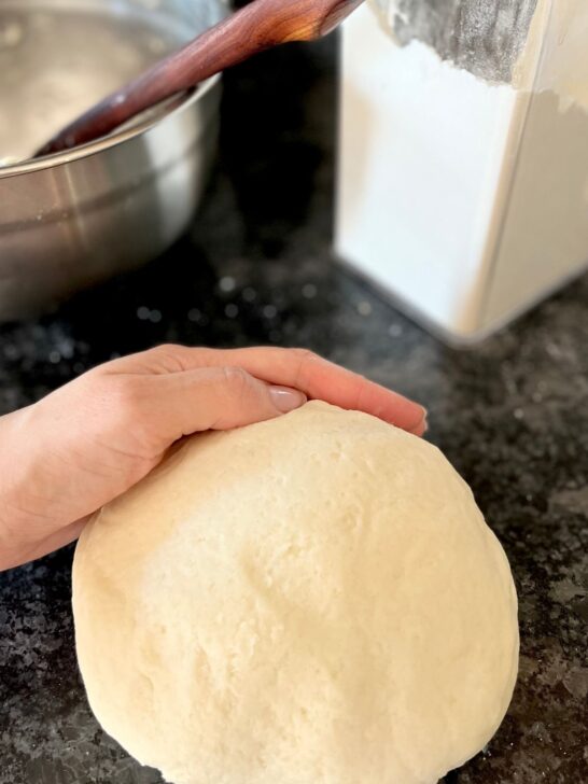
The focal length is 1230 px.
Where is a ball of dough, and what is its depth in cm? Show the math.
Location: (296, 610)
Edges: (73, 606), (516, 613)
Size in pixels = √((516 - 73)² + (613 - 606)²) = 443 px
True size ≈ 17.0 cm
Distance from the camera = focal length · true size / size in pixels = 1230 · 17.0 / 443 = 47.2 cm
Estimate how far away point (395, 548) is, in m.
0.47
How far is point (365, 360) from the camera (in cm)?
67.7
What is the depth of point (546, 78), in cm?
55.0
